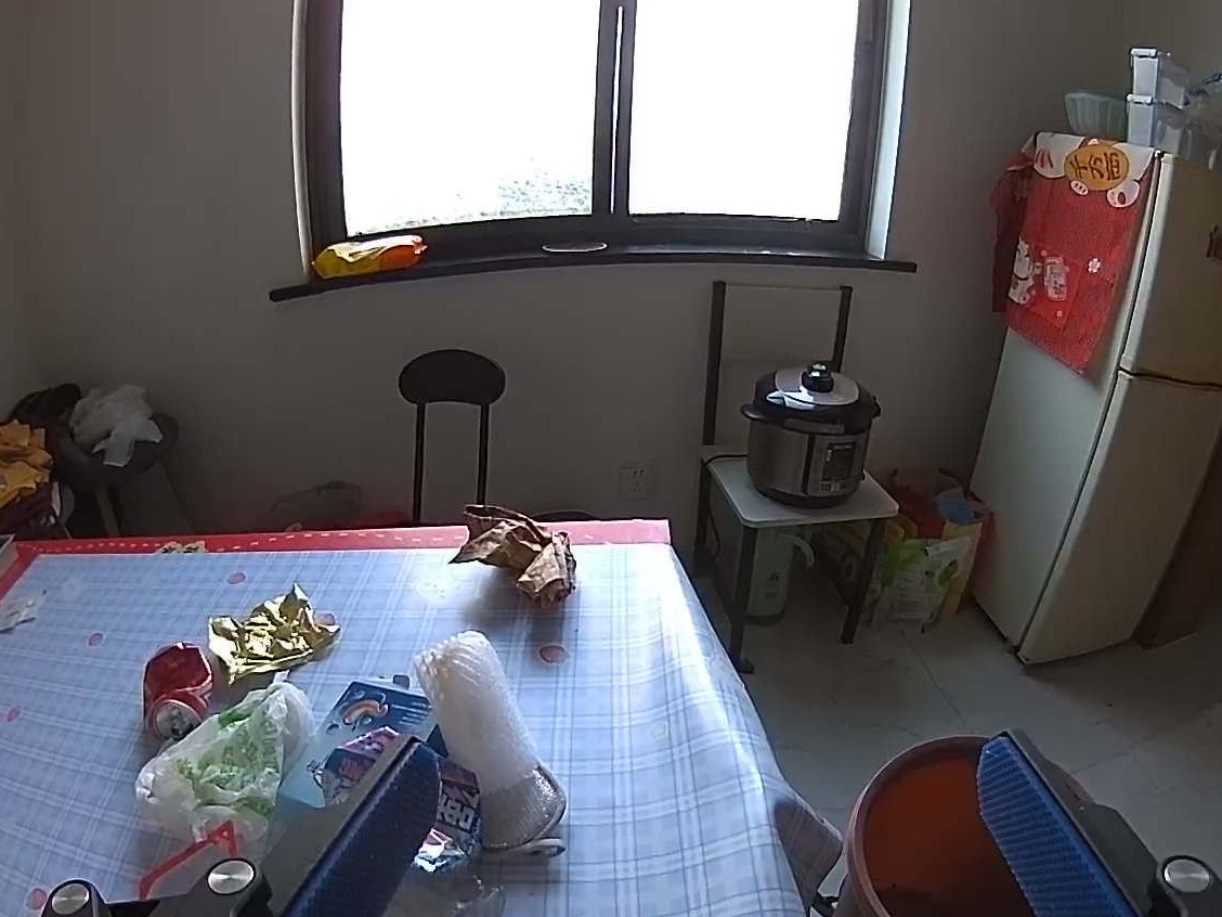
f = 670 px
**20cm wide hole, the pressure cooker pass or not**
No.

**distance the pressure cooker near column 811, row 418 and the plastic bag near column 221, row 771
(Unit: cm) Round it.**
122cm.

